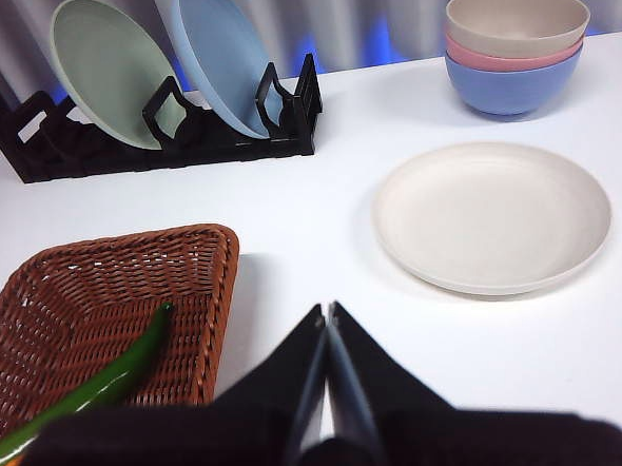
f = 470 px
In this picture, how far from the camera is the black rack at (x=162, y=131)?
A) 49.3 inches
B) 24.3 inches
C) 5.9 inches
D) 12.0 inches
B

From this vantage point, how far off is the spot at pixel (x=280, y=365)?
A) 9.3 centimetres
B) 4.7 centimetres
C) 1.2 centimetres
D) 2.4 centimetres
A

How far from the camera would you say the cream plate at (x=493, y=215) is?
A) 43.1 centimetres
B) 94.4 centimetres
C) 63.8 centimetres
A

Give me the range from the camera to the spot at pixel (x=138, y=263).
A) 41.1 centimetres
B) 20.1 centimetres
A

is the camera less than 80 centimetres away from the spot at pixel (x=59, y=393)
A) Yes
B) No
A

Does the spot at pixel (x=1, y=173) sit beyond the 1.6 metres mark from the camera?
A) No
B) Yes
A

